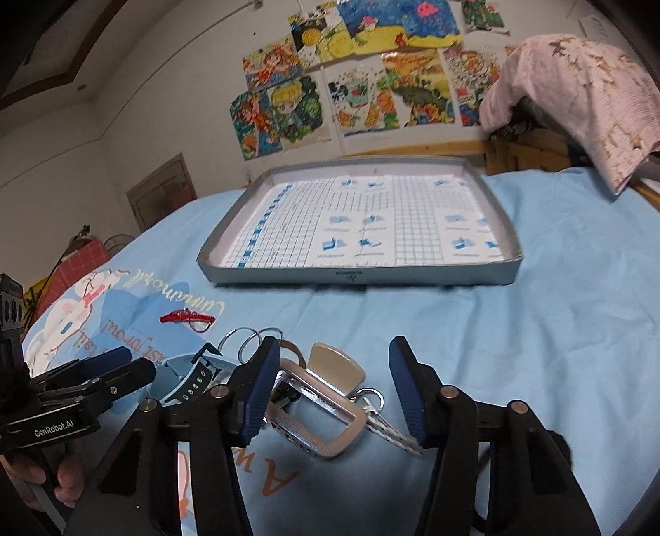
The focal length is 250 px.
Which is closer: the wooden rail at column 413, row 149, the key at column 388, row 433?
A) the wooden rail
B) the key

B)

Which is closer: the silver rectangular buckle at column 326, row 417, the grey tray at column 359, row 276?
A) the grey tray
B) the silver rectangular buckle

B)

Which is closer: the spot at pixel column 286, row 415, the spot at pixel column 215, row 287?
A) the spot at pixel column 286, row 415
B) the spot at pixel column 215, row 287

A)

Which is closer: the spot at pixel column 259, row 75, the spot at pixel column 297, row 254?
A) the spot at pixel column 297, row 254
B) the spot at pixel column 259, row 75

A)

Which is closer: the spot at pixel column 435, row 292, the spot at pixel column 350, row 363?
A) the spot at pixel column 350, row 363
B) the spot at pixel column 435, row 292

A)

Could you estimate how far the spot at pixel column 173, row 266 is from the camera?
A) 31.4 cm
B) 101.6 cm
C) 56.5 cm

A)

